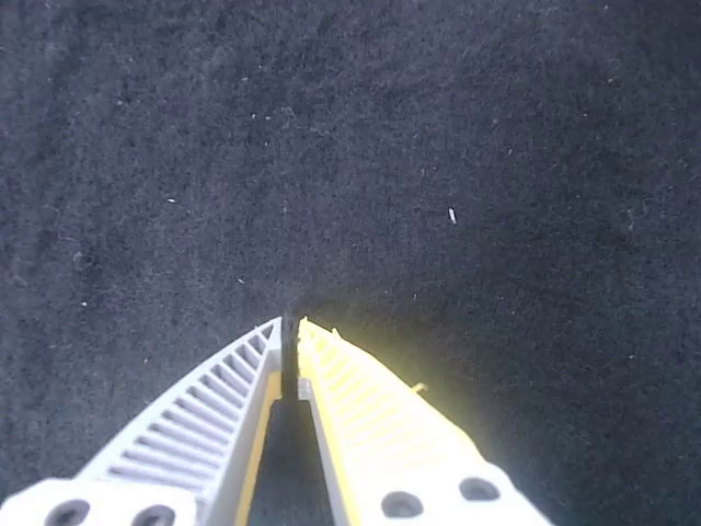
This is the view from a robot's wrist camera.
The picture puts point (521, 438) at a depth of 136 mm.
In this image, the depth of point (325, 271) is roughly 138 mm.
The distance from the camera to point (70, 416) is 136 mm.
The distance between the camera and point (25, 247) comes out to 139 mm.
Straight-line distance, point (25, 141) to point (25, 247): 30 mm.
Along the camera's viewing axis, point (25, 141) is 141 mm out.
